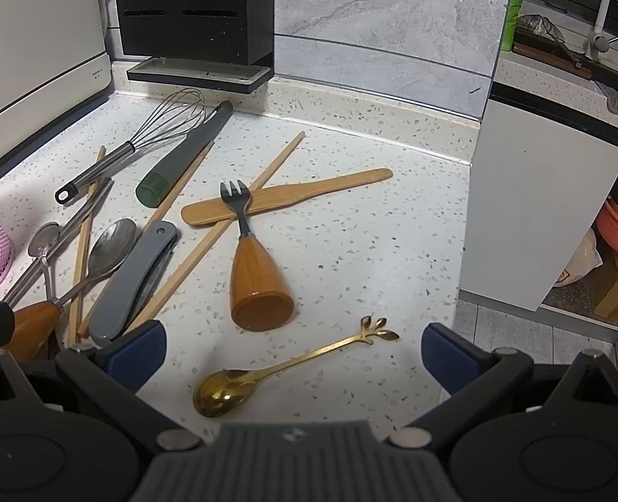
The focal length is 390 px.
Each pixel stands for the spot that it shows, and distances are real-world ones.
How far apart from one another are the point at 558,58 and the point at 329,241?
83.1 centimetres

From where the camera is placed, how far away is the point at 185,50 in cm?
33.9

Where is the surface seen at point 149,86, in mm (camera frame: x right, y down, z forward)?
(-198, -202, 430)

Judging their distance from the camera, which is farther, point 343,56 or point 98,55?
point 98,55

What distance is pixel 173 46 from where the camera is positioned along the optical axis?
1.111ft

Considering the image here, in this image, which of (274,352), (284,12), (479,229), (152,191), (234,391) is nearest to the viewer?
(234,391)

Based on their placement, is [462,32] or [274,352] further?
[462,32]

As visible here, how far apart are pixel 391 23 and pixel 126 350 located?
335 mm

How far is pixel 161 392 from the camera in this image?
0.636 ft

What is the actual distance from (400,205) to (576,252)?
39.17 inches

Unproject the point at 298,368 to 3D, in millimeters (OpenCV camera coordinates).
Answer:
(-6, 64, 210)

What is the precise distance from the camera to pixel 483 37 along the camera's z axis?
0.285 metres

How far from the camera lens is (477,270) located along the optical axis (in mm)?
1101

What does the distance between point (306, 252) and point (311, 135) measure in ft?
0.520

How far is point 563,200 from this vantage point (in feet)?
2.718

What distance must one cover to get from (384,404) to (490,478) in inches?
6.20

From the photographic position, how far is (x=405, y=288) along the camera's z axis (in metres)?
0.252

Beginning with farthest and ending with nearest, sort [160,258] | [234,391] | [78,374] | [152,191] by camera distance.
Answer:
1. [152,191]
2. [160,258]
3. [234,391]
4. [78,374]

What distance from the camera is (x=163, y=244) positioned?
0.254m

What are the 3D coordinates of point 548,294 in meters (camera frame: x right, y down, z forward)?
(0.784, 0.150, 1.119)

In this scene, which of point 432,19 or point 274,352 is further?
point 432,19

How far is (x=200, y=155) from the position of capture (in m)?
0.343

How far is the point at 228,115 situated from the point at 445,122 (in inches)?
8.68
